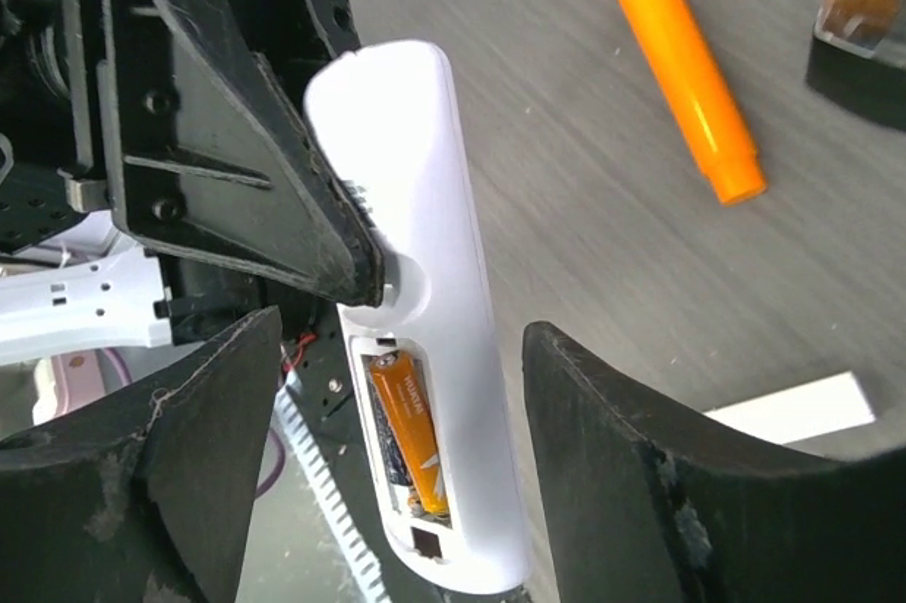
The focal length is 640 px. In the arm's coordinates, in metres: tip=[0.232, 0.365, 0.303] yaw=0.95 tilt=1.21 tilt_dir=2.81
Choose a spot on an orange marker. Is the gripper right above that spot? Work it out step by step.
Orange marker: at (666, 43)
Where the gripper would land: (403, 329)
Offset right in the picture ~ 0.009 m
Offset up in the picture ~ 0.193 m
Picture right, in the arm's axes = (cos(yaw), sin(yaw)) = (cos(0.95), sin(0.95)) = (0.582, 0.813)
Picture up, in the arm's axes = (-sin(yaw), cos(yaw)) = (-0.813, 0.582)
Move = offset right * picture right + offset up * picture up = 0.009 * (0.582, 0.813) + 0.193 * (-0.813, 0.582) = (-0.152, 0.120) m
New position = tip + move = (0.232, 0.365) + (-0.152, 0.120) = (0.080, 0.485) m
Distance to move = sqrt((-0.152)**2 + 0.120**2) = 0.194 m
Lined up (within 0.02 m)? 0.194 >= 0.02, so no
